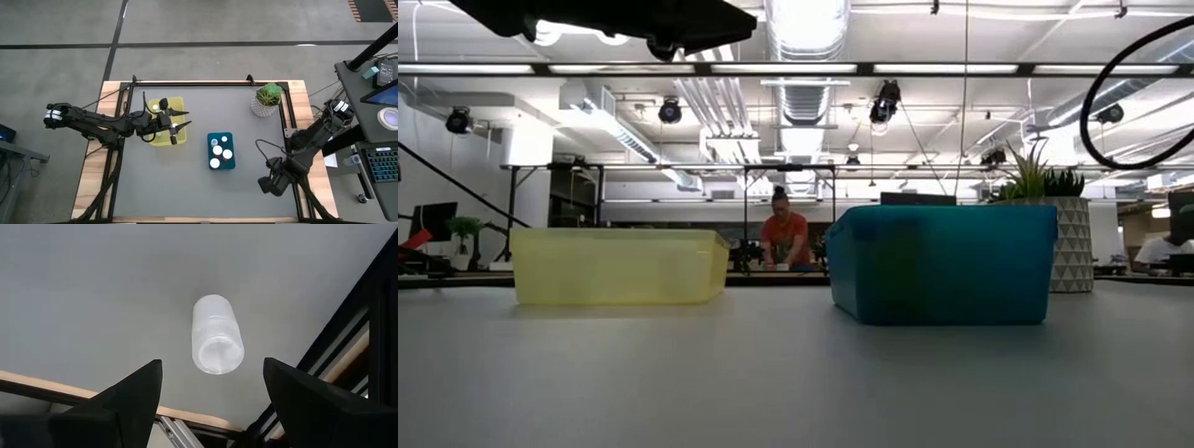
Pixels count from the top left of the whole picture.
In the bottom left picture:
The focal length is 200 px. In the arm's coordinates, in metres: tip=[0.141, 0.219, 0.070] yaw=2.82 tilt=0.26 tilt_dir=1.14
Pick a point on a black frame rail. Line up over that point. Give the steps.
Black frame rail: at (348, 330)
Going straight down, the gripper lands at: (215, 344)
Gap right in the image ≈ 0.114 m
Gap up in the image ≈ -0.016 m (measured parallel to the ground, though from here the point appears above the landing spot)
Image right, in the arm's axes = (cos(yaw), sin(yaw)) = (cos(2.82), sin(2.82)) = (-0.949, 0.316)
Image up, in the arm's axes = (-sin(yaw), cos(yaw)) = (-0.316, -0.949)
Move = gap right · image right + gap up · image up = 0.114 · (-0.949, 0.316) + (-0.016) · (-0.316, -0.949) = (-0.103, 0.051) m
New position = tip + move = (0.141, 0.219) + (-0.103, 0.051) = (0.038, 0.270) m
Distance to move = √((-0.103)² + 0.051²) = 0.115 m
Lined up already (within 0.02 m)? 0.115 ≥ 0.02, so no
